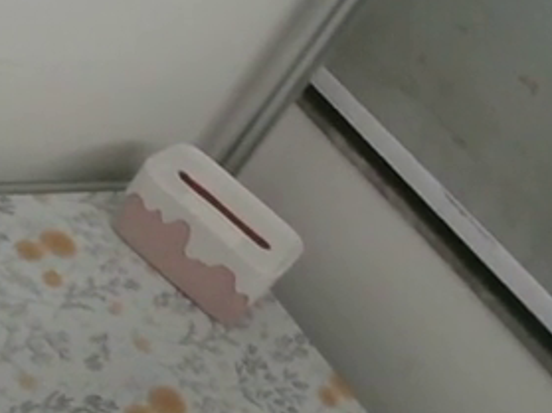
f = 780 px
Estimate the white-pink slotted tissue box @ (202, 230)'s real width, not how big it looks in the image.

The white-pink slotted tissue box @ (202, 230): about 18.2 cm.

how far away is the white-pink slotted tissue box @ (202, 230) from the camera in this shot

About 80.7 cm from the camera.

